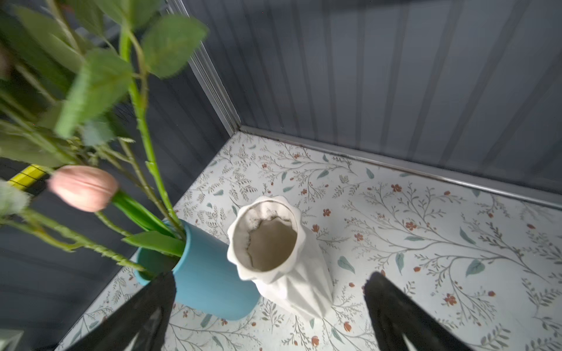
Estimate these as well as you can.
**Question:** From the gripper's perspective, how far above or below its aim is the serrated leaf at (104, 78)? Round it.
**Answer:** 3 inches up

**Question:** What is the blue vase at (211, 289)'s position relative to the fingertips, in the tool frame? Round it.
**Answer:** 3 inches left, 6 inches down and 4 inches forward

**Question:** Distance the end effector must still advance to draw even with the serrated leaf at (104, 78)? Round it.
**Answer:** Roughly 2 inches

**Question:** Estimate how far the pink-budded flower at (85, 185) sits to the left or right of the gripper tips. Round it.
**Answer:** 6 inches left

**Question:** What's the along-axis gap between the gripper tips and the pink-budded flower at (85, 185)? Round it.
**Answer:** Roughly 3 inches

